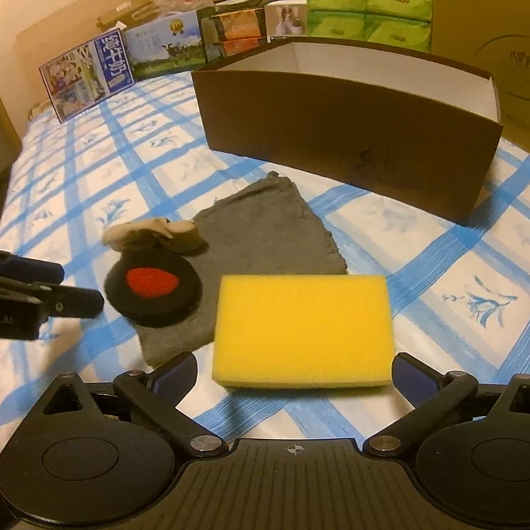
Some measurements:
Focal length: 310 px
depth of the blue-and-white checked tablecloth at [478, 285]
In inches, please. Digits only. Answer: 9.1
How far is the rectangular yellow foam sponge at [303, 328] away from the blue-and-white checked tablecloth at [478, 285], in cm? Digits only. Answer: 16.6
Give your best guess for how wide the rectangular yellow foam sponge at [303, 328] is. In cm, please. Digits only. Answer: 6.6
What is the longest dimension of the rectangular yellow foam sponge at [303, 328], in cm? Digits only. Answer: 10.9
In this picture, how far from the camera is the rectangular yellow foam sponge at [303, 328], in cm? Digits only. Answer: 17.4
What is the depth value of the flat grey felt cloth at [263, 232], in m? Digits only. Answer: 0.268
